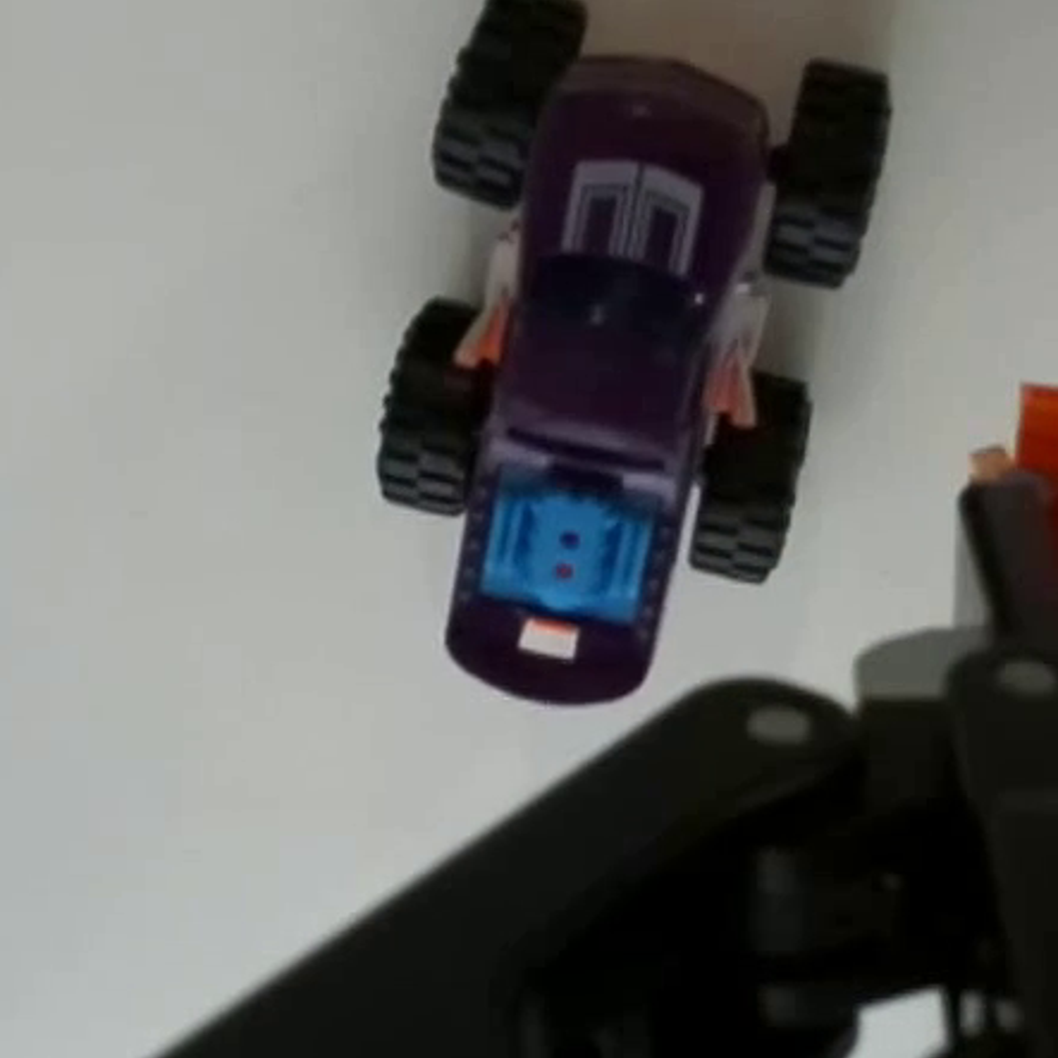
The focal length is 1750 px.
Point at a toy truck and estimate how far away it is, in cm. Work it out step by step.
Pixel: (591, 423)
Endpoints: (517, 693), (680, 62)
Size in pixels = sqrt((680 - 517)^2 + (693 - 62)^2) = 652 px
Real size: about 7.7 cm
Depth = focal length * real size / size in pixels = 1750 * 7.7 / 652 = 20.7 cm
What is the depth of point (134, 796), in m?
0.269
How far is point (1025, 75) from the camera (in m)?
0.234
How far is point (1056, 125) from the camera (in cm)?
23.6
